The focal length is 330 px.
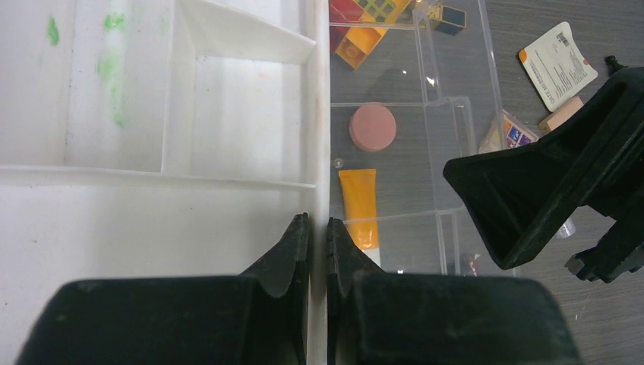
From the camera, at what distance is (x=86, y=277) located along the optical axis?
0.133 meters

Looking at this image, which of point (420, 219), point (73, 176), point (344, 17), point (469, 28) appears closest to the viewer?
point (73, 176)

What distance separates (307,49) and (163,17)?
6.5 cm

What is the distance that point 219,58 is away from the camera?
0.510ft

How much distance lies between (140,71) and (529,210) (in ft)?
0.631

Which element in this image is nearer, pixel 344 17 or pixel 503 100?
pixel 344 17

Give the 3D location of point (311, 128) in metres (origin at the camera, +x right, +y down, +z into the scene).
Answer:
(-0.005, -0.026, 0.152)

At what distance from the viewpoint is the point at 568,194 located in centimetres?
13.2

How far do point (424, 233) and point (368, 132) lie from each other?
0.143m

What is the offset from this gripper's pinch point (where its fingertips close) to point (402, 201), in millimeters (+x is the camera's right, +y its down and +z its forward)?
(101, 3, 252)

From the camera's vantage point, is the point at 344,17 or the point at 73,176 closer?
the point at 73,176

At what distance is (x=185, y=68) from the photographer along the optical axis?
14.8 centimetres

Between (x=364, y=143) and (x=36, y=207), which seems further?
(x=364, y=143)

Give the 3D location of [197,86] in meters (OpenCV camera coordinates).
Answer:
(-0.058, -0.046, 0.152)

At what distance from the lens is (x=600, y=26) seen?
51.0 cm

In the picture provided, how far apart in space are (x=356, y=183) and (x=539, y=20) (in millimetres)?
384

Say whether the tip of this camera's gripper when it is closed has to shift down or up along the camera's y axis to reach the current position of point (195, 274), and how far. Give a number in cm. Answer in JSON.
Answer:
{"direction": "down", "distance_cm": 2.1}

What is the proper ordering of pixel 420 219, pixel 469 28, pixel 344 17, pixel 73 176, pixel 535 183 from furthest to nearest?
pixel 469 28 → pixel 420 219 → pixel 344 17 → pixel 535 183 → pixel 73 176

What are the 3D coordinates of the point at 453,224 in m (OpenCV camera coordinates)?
(0.168, 0.051, 0.417)

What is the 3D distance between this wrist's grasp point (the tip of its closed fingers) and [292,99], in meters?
0.061

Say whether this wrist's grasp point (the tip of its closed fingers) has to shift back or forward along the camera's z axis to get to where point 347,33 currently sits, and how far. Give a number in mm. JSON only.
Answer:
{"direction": "forward", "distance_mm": 194}

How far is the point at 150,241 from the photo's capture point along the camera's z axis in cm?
13.9

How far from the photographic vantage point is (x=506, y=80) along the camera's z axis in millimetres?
456

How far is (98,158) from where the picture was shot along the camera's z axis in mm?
136

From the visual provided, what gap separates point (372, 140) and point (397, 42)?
0.139 meters

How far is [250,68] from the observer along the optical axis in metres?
0.158

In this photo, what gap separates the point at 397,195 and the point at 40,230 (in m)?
0.339
